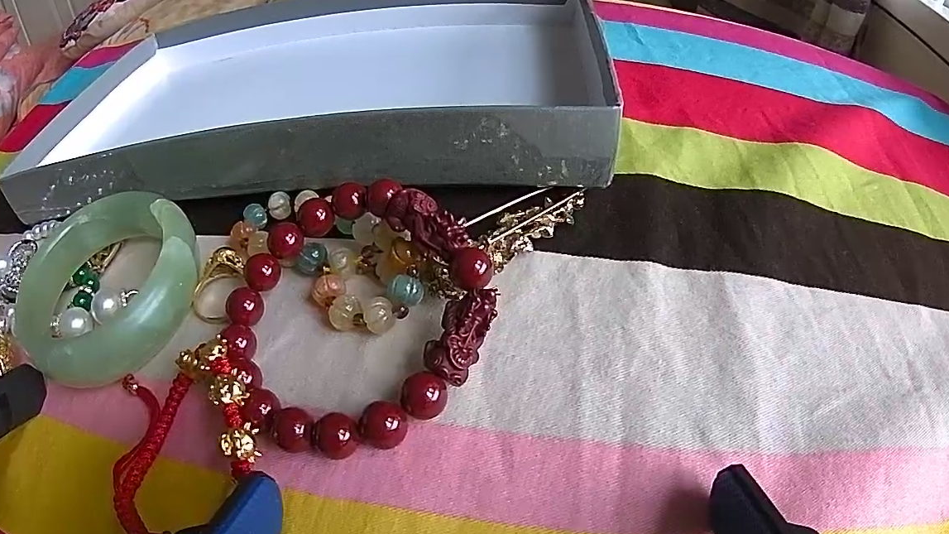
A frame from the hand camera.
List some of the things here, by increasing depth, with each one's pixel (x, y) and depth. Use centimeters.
- green jade bangle: [138, 332], 12.7 cm
- gold ring: [226, 262], 14.9 cm
- gold hairpin: [514, 233], 15.8 cm

